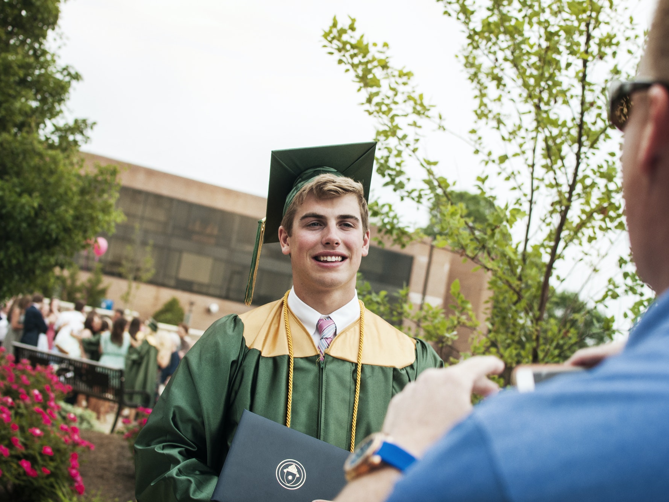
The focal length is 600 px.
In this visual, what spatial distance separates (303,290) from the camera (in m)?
2.47

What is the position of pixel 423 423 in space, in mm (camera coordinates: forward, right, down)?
(727, 108, 209)

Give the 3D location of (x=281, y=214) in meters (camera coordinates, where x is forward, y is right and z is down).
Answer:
(2.79, -0.25, -0.17)

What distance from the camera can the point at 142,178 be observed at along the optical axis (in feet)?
111

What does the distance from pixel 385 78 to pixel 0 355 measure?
5.13m

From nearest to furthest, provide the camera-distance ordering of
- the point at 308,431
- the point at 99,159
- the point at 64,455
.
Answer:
the point at 308,431, the point at 64,455, the point at 99,159

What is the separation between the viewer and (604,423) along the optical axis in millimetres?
552

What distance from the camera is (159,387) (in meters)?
12.1

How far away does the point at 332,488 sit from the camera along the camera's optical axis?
183 centimetres

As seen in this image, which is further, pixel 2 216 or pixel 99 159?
pixel 99 159

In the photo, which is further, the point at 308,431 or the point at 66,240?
the point at 66,240

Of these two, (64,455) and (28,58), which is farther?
(28,58)

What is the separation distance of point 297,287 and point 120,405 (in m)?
7.04

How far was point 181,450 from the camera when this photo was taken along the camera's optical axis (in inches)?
81.9

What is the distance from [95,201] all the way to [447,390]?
9573 mm

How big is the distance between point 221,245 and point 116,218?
81.2 ft

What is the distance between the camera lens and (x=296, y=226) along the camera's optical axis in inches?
96.9

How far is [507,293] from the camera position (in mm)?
3715

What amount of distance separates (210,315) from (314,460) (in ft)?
109

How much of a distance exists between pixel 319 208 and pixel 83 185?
798 cm

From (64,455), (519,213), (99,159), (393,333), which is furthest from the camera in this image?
(99,159)

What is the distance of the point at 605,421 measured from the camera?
1.81 feet

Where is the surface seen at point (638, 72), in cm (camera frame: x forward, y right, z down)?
(76, 39, -23)
